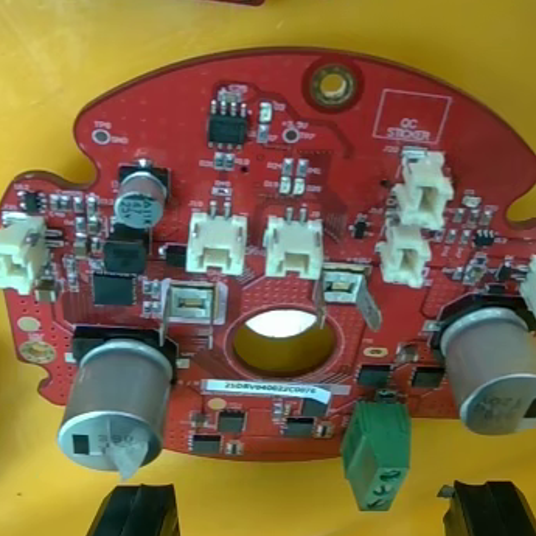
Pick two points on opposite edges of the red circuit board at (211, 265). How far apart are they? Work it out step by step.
Actual span ≈ 8.0 cm
Edge pixels: (7, 298), (507, 218)
Apparent span = √((507 - 7)² + (298 - 218)²) = 506 px
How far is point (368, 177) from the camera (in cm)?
8.8
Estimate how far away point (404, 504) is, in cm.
14.4
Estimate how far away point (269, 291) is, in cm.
10.0
